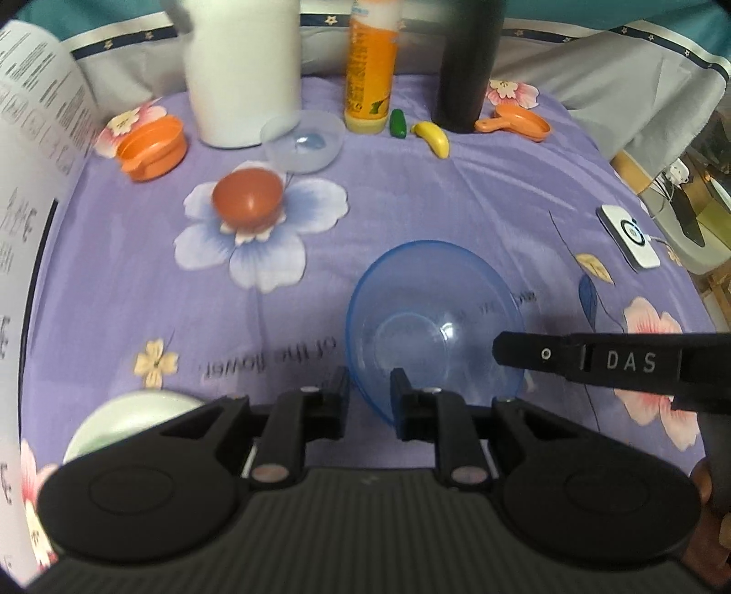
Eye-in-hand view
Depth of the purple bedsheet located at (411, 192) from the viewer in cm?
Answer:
34 cm
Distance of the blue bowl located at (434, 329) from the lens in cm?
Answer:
20 cm
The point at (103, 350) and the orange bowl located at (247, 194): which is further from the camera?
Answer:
the orange bowl located at (247, 194)
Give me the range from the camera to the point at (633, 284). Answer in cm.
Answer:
30 cm
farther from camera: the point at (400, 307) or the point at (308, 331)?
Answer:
the point at (308, 331)
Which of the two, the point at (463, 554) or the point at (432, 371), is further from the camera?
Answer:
the point at (432, 371)
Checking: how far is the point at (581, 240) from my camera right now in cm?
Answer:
33 cm
